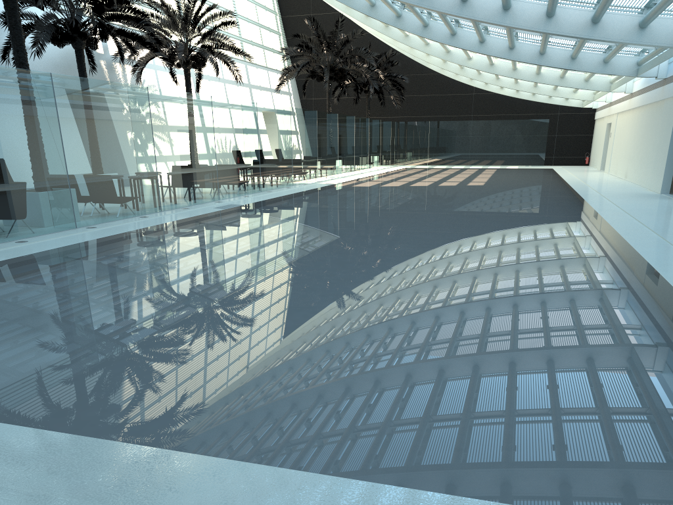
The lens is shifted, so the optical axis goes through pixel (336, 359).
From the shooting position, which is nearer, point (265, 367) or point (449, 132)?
point (265, 367)

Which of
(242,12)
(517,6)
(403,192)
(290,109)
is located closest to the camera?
(517,6)

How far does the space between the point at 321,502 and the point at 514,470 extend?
39.2 inches

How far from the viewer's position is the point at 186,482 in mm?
2747

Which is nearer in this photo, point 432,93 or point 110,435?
point 110,435

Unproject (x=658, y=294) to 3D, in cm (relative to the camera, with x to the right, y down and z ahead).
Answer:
(342, -69, 607)

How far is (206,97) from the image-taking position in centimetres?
1474

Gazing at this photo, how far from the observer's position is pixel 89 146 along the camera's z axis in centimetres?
1092

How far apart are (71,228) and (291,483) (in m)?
9.74

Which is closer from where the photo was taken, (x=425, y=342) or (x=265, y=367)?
(x=265, y=367)

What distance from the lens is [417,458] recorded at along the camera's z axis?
2.97m

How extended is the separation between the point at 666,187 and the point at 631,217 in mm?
6146

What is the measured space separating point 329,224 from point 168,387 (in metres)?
8.15

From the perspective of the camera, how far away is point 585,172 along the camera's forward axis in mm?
27910

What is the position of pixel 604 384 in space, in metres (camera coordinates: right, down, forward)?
(1.79, 0.17, 3.84)

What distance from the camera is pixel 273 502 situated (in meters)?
2.59

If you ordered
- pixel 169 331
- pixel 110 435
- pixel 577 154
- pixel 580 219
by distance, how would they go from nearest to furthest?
pixel 110 435 → pixel 169 331 → pixel 580 219 → pixel 577 154

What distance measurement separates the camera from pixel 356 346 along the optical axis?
4.61 meters

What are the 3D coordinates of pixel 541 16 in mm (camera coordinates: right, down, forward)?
(4500, -7537, 12595)

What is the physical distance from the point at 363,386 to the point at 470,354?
1043 mm

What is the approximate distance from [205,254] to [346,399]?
548 centimetres

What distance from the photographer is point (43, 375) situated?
407cm

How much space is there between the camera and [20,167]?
9.46 metres
